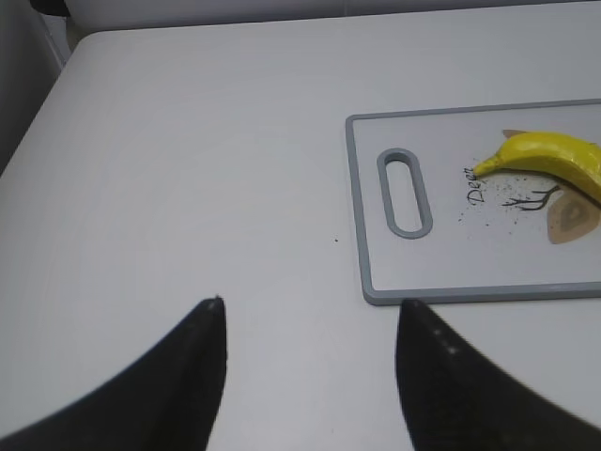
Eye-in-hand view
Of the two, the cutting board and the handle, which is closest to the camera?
That would be the cutting board.
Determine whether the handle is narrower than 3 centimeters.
No.
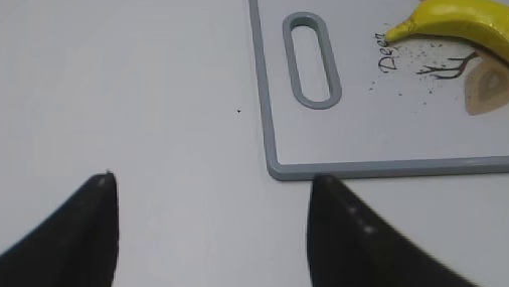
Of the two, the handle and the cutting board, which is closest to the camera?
That would be the cutting board.
